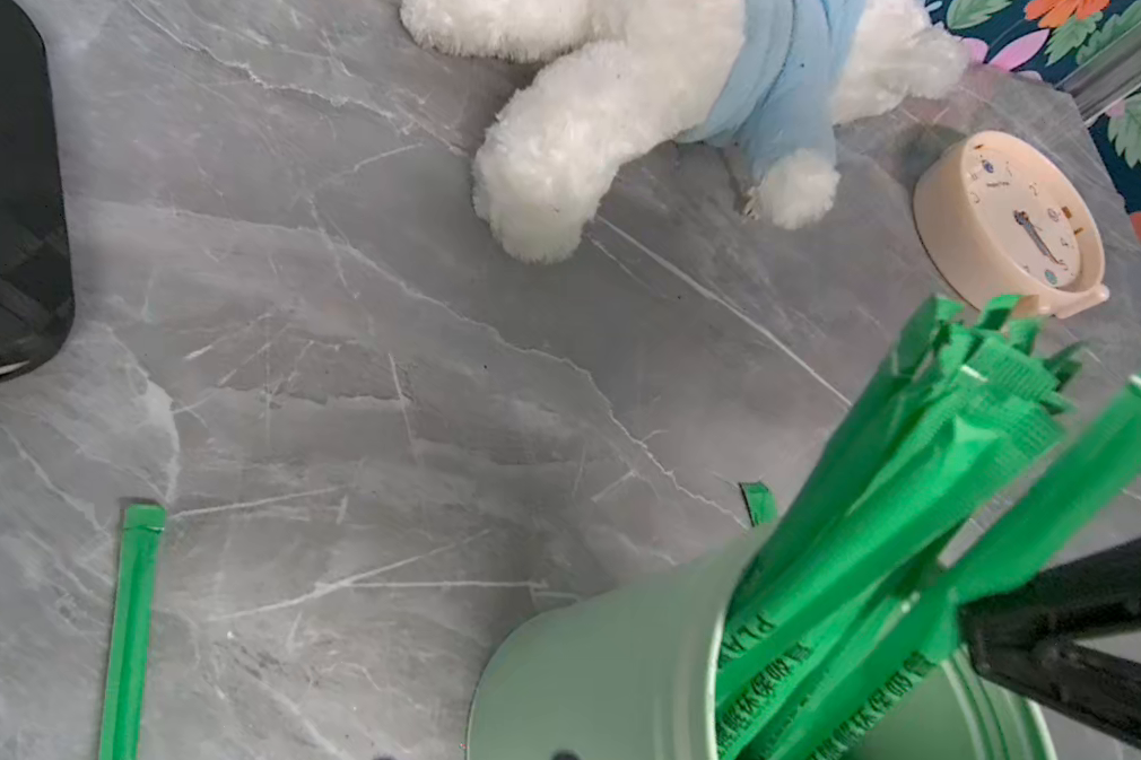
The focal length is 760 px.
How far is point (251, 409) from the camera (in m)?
0.313
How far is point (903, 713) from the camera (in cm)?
22.3
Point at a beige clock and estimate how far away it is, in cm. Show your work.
Pixel: (1000, 211)
Opposite edges: (963, 141), (1049, 314)
Apparent span = √((1049 − 963)² + (314 − 141)²) = 193 px
True span ≈ 12.5 cm
Depth = focal length × true span ÷ apparent span = 760 × 12.5 ÷ 193 = 49.2 cm
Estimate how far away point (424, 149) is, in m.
0.400
